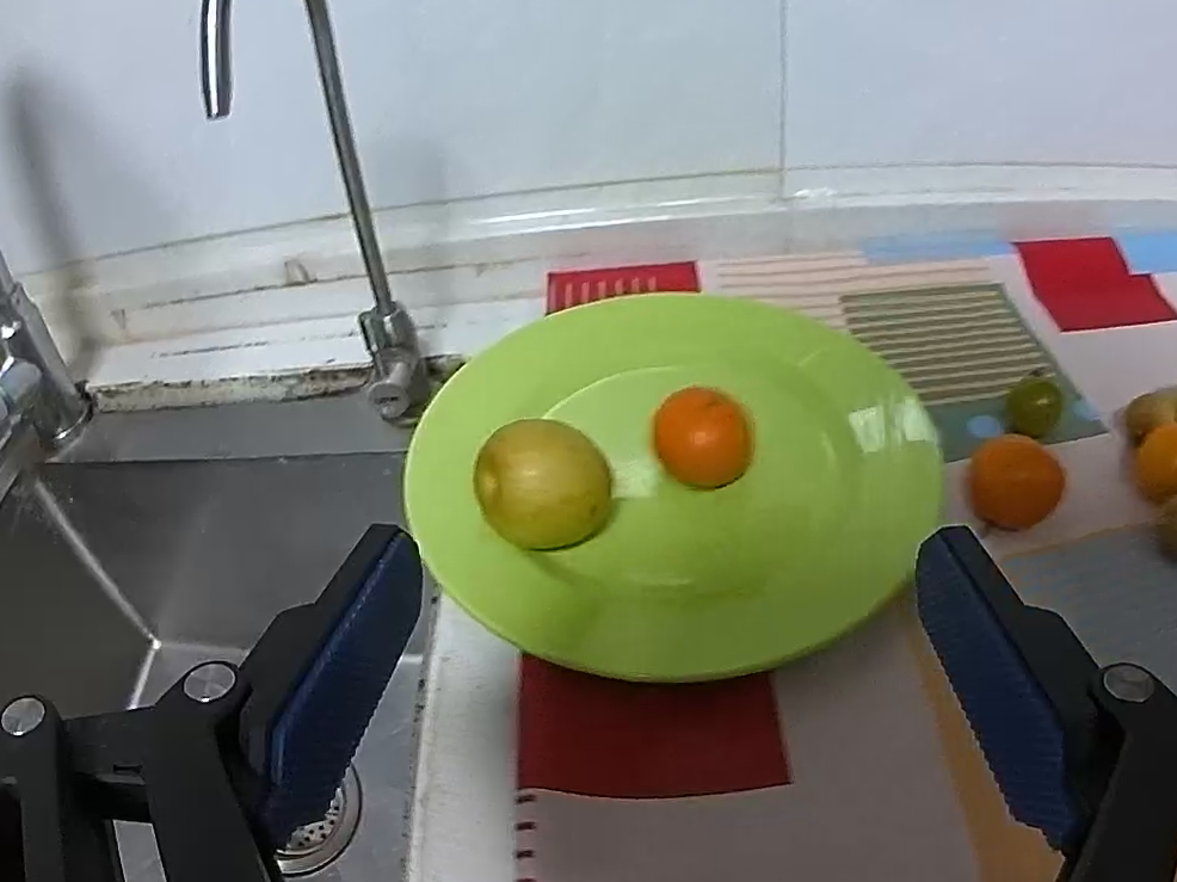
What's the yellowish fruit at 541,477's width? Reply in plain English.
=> The breadth of the yellowish fruit at 541,477 is about 1.9 inches.
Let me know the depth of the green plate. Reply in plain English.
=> The distance between the lens and the green plate is 10.0 inches.
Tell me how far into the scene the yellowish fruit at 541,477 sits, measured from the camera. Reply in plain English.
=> The z-distance from the camera to the yellowish fruit at 541,477 is 9.7 inches.
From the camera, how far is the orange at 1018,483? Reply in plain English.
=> Looking through the camera, the orange at 1018,483 is about 9.9 inches away.
